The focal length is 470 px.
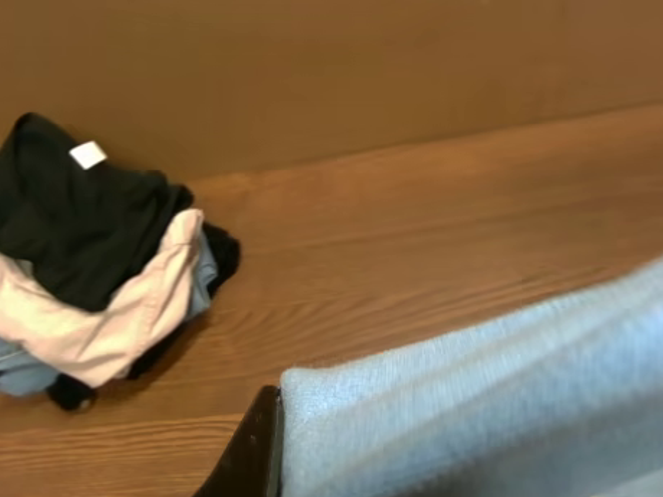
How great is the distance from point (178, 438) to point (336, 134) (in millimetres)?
446

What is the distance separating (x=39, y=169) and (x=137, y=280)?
17.4 cm

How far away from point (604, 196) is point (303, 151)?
0.396 meters

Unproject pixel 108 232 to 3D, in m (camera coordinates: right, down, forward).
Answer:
(-0.224, -0.016, 0.453)

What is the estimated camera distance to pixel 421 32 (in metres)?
0.575

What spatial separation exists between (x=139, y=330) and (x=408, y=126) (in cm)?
45.3

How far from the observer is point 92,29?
20.71 inches

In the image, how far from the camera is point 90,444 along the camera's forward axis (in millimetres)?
478

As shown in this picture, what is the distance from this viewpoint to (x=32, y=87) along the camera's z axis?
570 mm

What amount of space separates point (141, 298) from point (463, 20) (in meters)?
0.487

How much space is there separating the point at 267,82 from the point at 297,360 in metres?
0.353

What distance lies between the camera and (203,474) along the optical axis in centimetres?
44.8

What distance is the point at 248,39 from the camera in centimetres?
55.6

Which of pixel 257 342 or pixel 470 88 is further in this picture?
pixel 470 88

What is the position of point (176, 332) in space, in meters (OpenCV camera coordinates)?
(-0.187, 0.101, 0.551)

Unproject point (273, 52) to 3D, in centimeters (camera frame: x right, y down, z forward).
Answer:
(-7.3, -24.2, 57.2)

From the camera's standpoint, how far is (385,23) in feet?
1.839

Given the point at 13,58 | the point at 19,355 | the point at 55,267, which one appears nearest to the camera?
the point at 55,267

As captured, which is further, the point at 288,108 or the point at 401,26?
the point at 288,108

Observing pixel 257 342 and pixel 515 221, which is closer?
pixel 257 342

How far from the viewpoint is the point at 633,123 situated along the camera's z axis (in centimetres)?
67.0

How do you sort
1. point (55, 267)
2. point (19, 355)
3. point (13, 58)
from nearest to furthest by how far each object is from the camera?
point (55, 267) → point (19, 355) → point (13, 58)

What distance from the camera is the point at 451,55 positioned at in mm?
602
